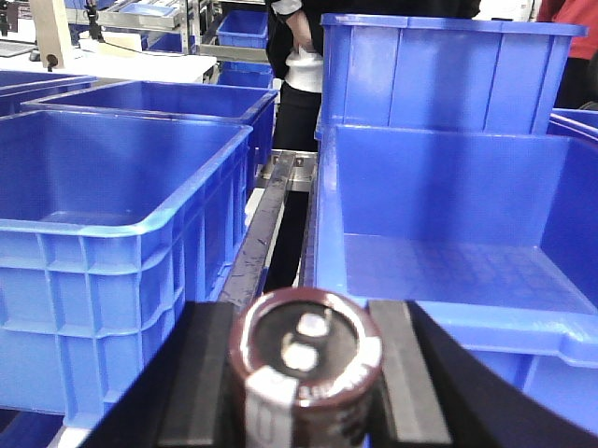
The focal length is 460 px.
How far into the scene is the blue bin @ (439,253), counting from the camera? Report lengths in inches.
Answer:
approx. 24.9 inches
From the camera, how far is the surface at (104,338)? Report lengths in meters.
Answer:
approx. 0.304 meters
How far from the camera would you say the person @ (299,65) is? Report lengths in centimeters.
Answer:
approx. 107.9 centimeters
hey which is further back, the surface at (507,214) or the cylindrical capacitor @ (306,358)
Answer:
the surface at (507,214)
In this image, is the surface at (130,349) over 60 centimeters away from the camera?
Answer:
nope
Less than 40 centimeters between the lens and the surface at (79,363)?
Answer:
yep
